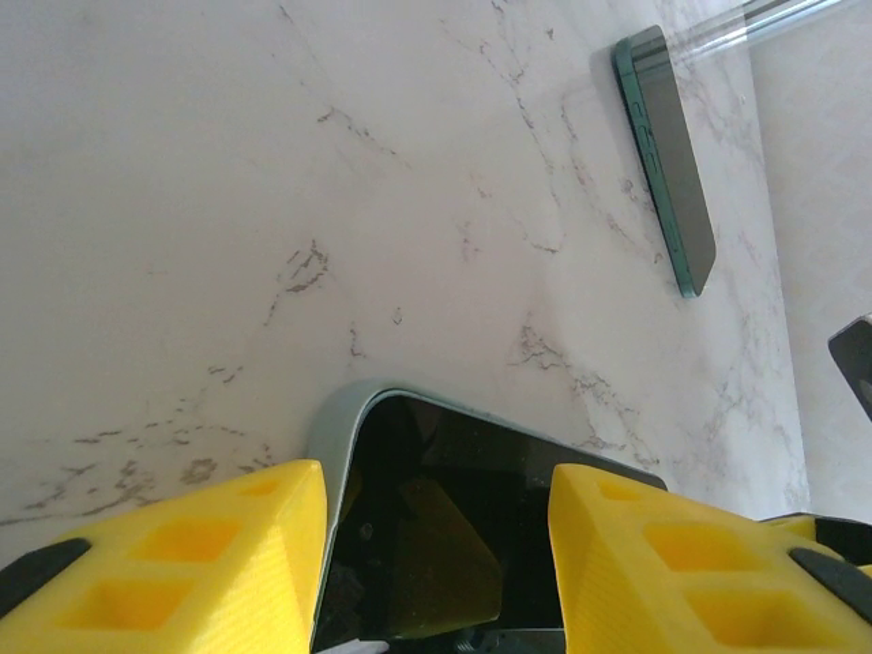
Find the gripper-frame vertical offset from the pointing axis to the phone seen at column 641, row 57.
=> The up/down offset of the phone seen at column 641, row 57 from the tool axis, in the gripper frame, is 5.8 centimeters up.
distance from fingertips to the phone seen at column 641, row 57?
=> The straight-line distance between the gripper tips and the phone seen at column 641, row 57 is 26.4 centimeters.
